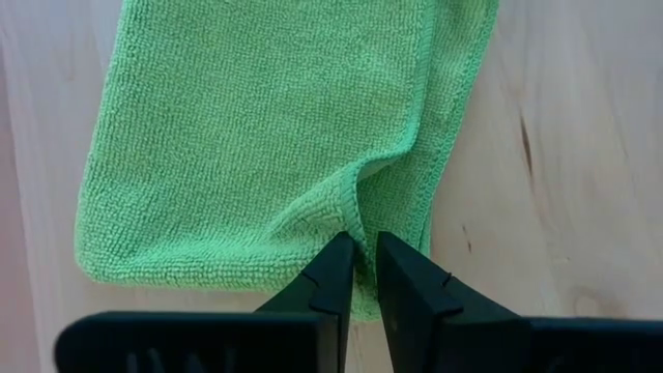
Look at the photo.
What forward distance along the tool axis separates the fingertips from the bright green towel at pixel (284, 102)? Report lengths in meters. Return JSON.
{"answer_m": 0.049}
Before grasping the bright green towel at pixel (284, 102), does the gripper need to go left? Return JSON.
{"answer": true}
